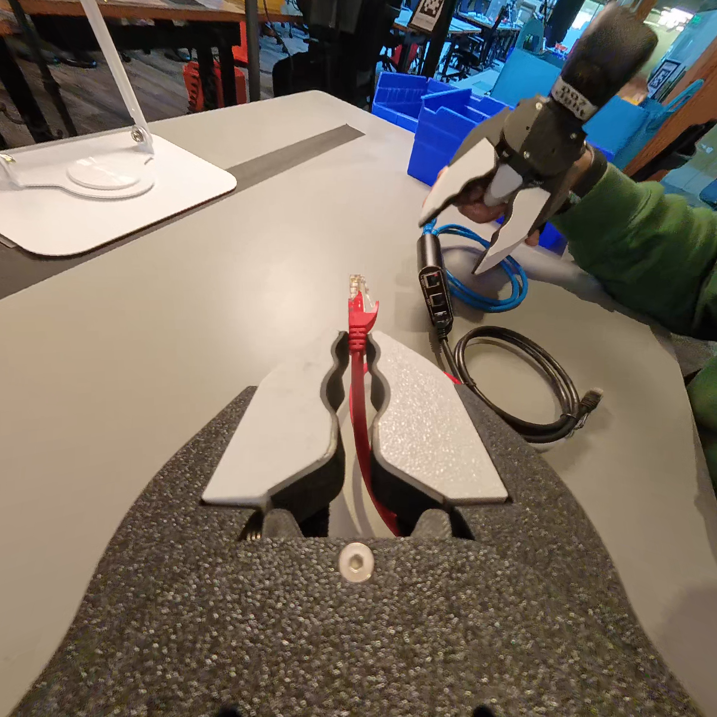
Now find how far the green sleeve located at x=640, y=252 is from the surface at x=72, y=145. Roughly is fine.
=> About 0.65 metres, straight-line.
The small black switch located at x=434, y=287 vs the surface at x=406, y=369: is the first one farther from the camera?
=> Yes
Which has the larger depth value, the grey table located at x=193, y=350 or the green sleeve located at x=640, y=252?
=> Probably the green sleeve.
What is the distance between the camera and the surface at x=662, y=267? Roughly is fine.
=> It's roughly 0.35 metres from the lens.
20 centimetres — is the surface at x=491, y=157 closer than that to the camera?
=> No
